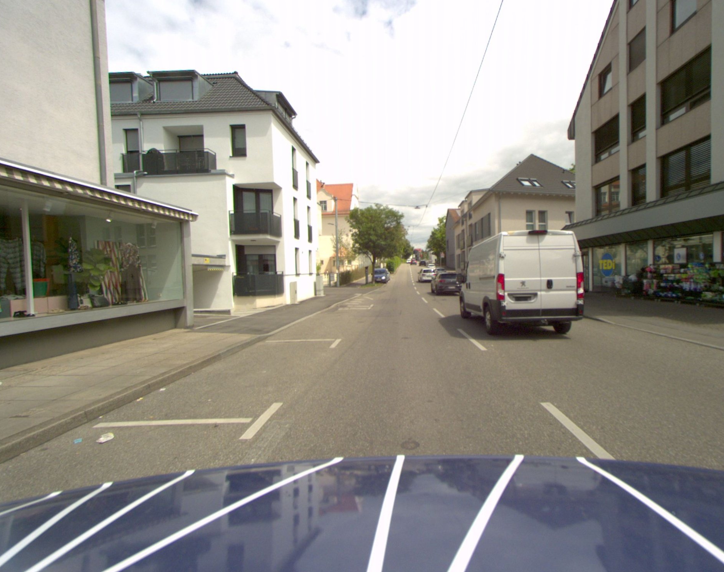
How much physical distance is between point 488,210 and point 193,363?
1179 inches

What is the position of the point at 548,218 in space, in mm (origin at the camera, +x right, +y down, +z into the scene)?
(16989, -6082, 29873)

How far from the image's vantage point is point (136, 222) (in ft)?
29.7

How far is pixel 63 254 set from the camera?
27.5ft

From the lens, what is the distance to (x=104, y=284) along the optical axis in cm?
937

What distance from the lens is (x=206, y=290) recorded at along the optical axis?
17.7m

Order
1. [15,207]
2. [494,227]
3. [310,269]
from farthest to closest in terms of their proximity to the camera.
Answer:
[494,227], [310,269], [15,207]

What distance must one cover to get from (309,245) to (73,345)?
1664 centimetres

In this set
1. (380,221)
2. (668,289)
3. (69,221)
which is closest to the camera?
(69,221)

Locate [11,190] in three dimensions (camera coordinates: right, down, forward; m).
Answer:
(-5.41, -1.50, 6.17)

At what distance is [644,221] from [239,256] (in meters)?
18.4

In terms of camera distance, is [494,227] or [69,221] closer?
[69,221]

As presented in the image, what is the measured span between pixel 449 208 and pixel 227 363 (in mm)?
74944

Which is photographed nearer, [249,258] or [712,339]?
[712,339]

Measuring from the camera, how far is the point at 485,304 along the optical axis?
862 centimetres

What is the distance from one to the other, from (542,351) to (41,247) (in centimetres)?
1136

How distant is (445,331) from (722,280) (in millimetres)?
9144

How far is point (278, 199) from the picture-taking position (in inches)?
746

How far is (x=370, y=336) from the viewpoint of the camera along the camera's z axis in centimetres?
999

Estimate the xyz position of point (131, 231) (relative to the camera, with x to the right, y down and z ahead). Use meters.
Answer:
(-6.19, -1.50, 10.38)

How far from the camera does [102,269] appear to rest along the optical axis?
27.8ft

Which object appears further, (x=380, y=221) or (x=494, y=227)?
(x=380, y=221)

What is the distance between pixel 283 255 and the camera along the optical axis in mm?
19144
